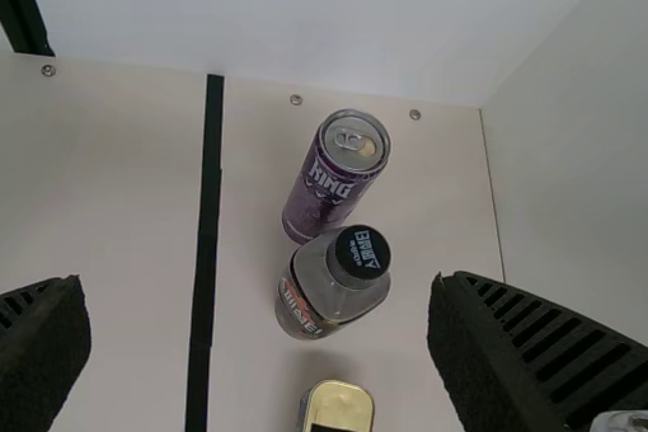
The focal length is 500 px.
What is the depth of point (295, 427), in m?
0.438
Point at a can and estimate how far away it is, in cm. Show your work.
Pixel: (348, 154)
Edges: (305, 159), (361, 196)
Apparent span = √((361 − 305)² + (196 − 159)²) = 67 px
Physical span ≈ 5.2 cm
Depth = focal length × physical span ÷ apparent span = 500 × 5.2 ÷ 67 = 38.8 cm
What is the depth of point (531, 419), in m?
0.070
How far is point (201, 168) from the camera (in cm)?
50.2
